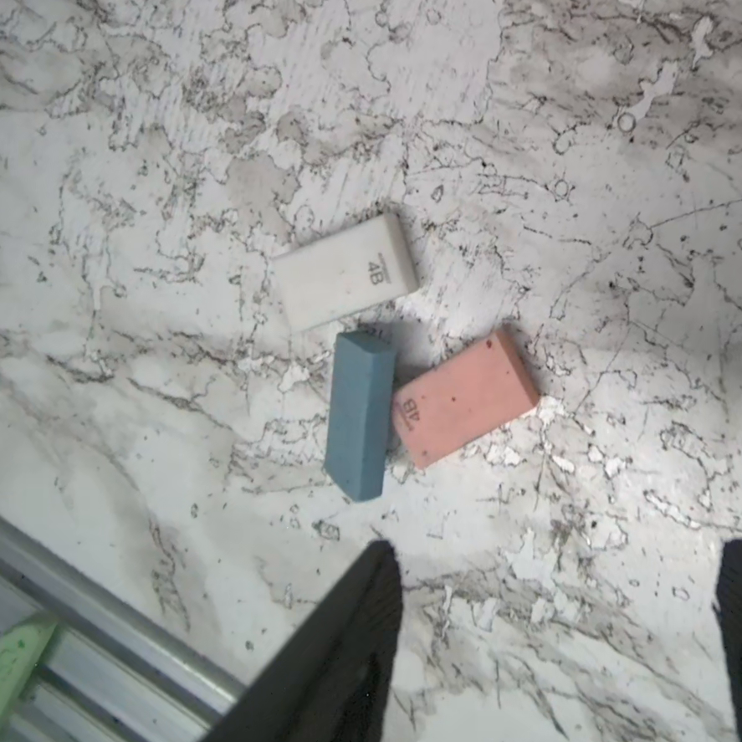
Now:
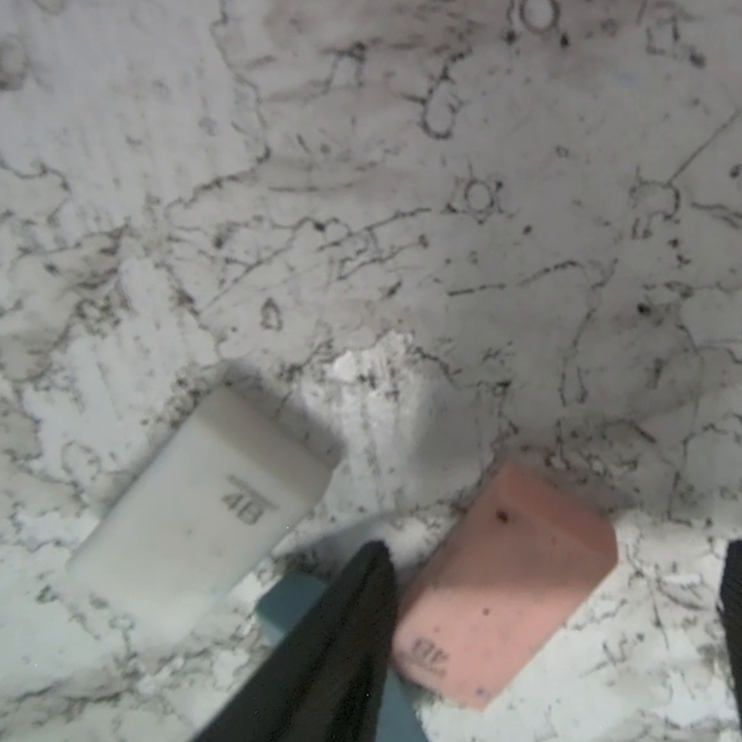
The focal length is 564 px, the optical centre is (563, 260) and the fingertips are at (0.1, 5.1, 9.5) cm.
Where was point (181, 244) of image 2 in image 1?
[419, 140]
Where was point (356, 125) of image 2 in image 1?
[525, 129]
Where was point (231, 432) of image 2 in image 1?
[391, 233]
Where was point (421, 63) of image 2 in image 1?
[566, 118]
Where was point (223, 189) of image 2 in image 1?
[453, 126]
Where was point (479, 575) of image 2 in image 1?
[461, 373]
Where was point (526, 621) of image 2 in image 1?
[470, 417]
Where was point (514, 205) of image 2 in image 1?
[575, 200]
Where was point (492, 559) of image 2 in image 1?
[472, 367]
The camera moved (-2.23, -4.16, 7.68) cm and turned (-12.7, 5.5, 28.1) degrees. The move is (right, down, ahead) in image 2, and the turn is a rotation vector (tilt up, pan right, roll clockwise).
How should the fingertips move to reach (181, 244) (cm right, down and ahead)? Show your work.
In image 1: (419, 140)
Lens distortion: small, but non-square pixels can throw off triangulation
Depth ≈ 9.2 cm
Right of the camera = (x - centre x) × depth / focal length = (181 - 563) × 9.2 / 564 = -6.2 cm
Down from the camera = (y - centre y) × depth / focal length = (244 - 260) × 9.2 / 564 = -0.3 cm
Offset = (right, down, depth) - fingertips = (-6.2, -0.3, 9.2) - (0.1, 5.1, 9.5) = (-6.3, -5.4, -0.3) cm
Is that point where the fingertips would close? no
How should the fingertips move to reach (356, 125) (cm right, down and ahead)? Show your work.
In image 1: (525, 129)
Lens distortion: small, but non-square pixels can throw off triangulation
Depth ≈ 8.6 cm
Right of the camera ≈ -3.2 cm
Down from the camera ≈ -1.9 cm
Offset = (right, down, depth) - fingertips = (-3.2, -1.9, 8.6) - (0.1, 5.1, 9.5) = (-3.3, -7.0, -0.9) cm
Is that point where the fingertips would close? no
